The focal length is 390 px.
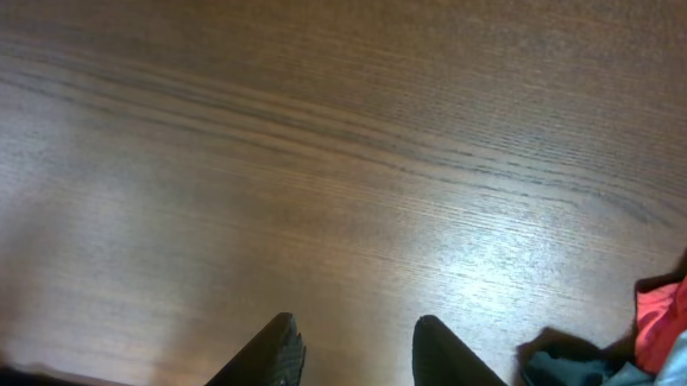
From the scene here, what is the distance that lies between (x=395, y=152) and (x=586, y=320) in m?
0.203

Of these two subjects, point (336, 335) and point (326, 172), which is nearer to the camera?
point (326, 172)

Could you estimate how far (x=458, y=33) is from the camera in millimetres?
204

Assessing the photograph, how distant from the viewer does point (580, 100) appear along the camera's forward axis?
0.212m

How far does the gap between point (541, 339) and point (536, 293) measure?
49 mm

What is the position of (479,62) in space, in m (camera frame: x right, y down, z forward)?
(0.075, -0.072, 0.209)

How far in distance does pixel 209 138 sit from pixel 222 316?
0.531 feet

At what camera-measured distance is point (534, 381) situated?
1.009ft

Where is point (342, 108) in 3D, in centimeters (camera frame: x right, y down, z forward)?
(0.0, -5.0, 23.0)

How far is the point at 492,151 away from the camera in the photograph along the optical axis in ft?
0.762

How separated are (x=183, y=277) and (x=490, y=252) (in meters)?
0.237

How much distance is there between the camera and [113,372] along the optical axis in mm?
388

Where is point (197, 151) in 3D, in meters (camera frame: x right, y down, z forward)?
(-0.095, -0.027, 0.256)

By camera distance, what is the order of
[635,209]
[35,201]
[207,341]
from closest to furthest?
[635,209], [35,201], [207,341]

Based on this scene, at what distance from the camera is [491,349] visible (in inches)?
12.36

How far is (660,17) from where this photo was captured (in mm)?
189

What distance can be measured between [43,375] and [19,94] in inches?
12.36

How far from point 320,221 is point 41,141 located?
198 millimetres

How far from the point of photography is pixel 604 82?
0.677 feet

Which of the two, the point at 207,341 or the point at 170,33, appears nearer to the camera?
the point at 170,33

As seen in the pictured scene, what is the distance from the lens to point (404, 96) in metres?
0.223

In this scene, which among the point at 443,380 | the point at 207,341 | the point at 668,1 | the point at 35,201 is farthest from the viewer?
the point at 207,341
